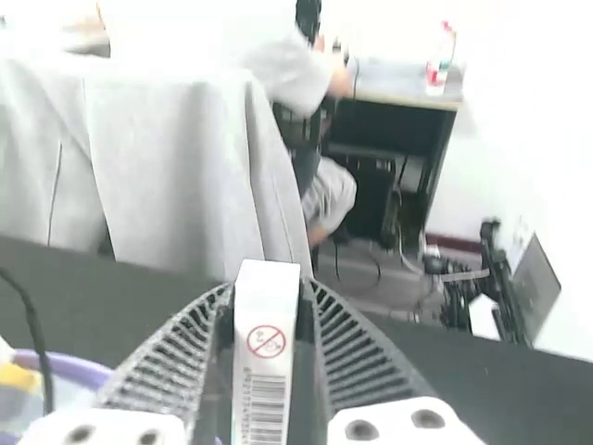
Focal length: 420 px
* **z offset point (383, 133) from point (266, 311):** 147.9 cm
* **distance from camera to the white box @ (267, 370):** 12.8 cm
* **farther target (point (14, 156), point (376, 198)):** Point (376, 198)
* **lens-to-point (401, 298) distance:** 151.4 cm
